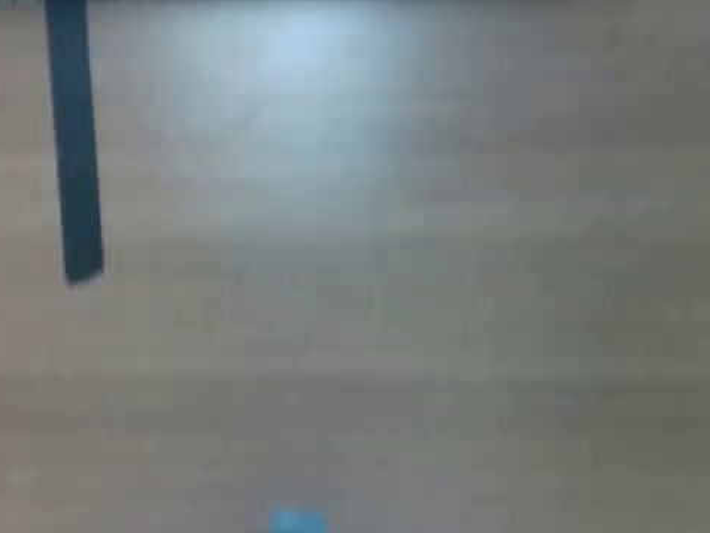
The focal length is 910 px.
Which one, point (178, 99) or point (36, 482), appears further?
point (36, 482)

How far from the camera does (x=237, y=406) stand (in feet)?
1.772

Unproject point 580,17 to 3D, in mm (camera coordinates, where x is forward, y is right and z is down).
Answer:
(490, 121, -133)

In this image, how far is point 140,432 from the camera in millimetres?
548

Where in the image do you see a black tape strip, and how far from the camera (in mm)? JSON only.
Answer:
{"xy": [75, 139], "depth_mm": 527}

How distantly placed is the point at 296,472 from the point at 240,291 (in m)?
0.113

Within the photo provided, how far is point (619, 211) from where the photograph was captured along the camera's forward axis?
19.84 inches

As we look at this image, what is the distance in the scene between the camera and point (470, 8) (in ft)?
1.625

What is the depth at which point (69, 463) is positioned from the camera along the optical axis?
0.554 m

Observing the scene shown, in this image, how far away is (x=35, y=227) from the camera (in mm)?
536

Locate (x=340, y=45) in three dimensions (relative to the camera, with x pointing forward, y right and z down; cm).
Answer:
(50.5, -0.8, -12.2)

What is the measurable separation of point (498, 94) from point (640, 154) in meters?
0.084

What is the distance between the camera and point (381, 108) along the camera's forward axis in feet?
1.666

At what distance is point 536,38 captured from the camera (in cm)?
49.4

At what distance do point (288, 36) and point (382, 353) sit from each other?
186mm

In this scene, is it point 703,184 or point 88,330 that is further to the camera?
point 88,330

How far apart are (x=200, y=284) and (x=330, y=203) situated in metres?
0.090
